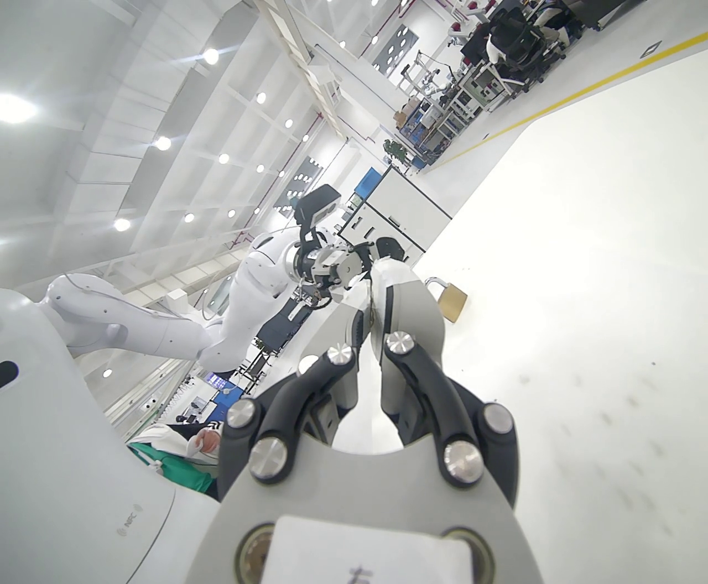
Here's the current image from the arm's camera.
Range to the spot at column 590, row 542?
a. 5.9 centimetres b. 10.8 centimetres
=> b.
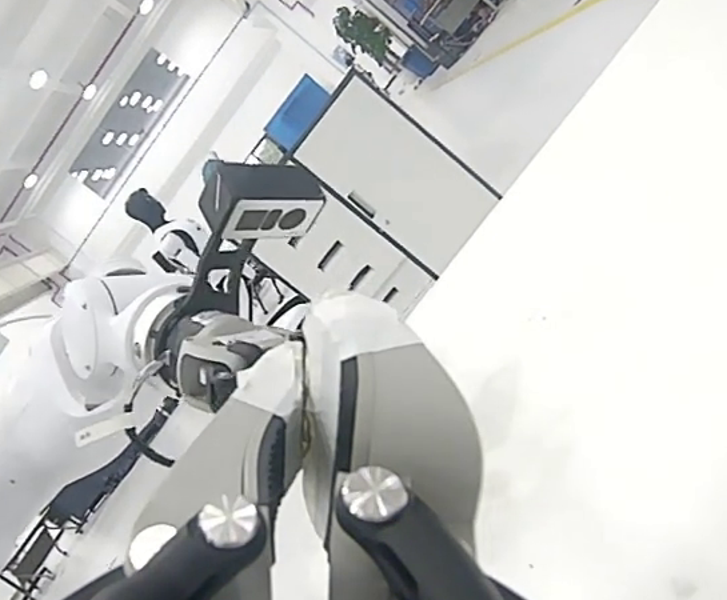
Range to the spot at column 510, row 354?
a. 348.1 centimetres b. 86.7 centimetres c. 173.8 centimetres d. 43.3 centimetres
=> d.
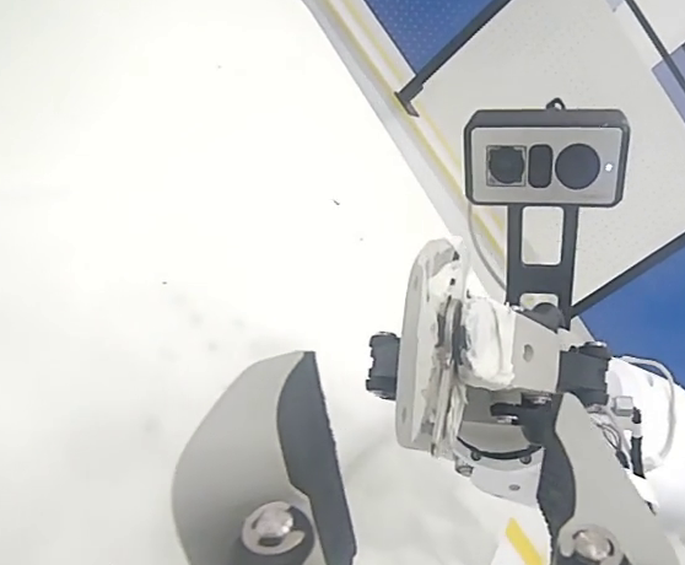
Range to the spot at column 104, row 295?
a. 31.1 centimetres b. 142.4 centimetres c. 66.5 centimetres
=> a.
